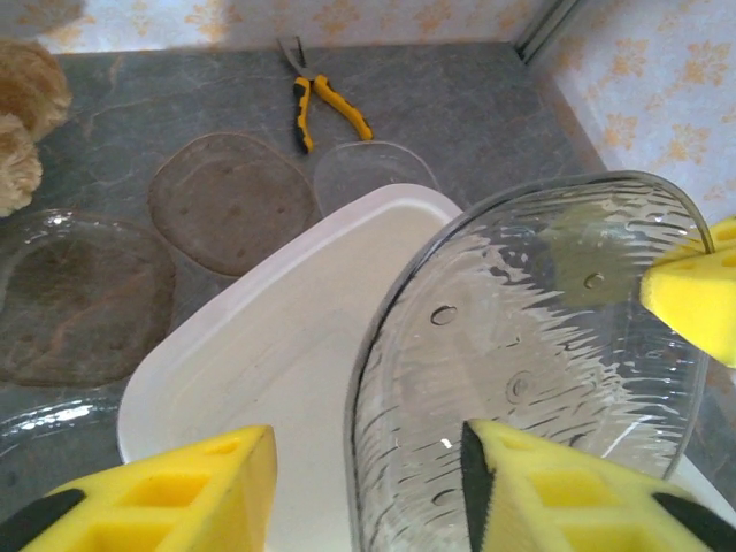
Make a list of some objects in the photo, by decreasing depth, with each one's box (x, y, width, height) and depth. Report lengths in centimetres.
yellow black pliers: [278, 37, 95, 116]; 50.8 cm
white plastic tray: [118, 184, 342, 368]; 39.8 cm

